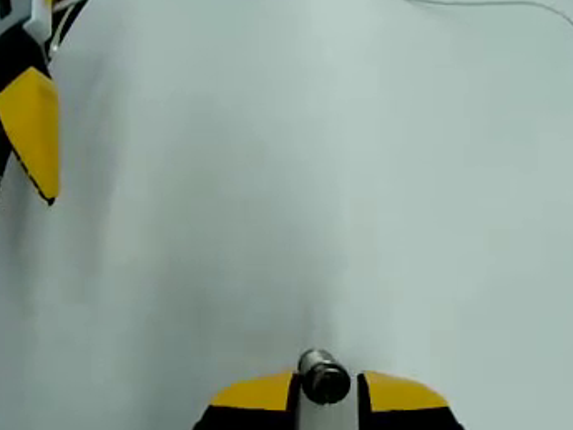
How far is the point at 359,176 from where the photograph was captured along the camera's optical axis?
185 millimetres

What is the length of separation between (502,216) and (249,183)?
146 millimetres

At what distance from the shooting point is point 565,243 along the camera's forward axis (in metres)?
0.171

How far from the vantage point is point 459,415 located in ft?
0.472

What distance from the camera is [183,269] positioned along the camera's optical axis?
0.558 feet

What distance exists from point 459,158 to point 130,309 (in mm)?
202

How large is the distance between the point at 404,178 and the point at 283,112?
7.9cm

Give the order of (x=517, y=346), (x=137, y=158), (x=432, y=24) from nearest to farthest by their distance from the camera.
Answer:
1. (x=517, y=346)
2. (x=137, y=158)
3. (x=432, y=24)

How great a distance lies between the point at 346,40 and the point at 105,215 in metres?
0.189

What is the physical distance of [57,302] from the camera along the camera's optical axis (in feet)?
0.537

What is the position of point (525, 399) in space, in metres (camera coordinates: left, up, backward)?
(-0.130, -0.107, -0.143)

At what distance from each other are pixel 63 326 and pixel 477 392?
0.226m

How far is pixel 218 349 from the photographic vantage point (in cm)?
15.8

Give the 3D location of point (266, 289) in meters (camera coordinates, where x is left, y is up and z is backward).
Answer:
(0.010, -0.036, -0.167)

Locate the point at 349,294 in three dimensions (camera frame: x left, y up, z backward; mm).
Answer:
(-30, -39, -166)

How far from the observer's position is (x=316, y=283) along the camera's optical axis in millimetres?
168

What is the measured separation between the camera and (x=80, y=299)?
0.540 ft

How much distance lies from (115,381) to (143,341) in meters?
0.029

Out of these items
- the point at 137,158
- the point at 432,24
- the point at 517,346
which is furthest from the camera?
the point at 432,24

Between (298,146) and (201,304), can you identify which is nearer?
(201,304)

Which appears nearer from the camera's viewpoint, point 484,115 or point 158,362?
point 158,362

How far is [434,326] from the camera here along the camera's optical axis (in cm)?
16.0

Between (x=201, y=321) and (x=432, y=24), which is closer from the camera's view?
(x=201, y=321)
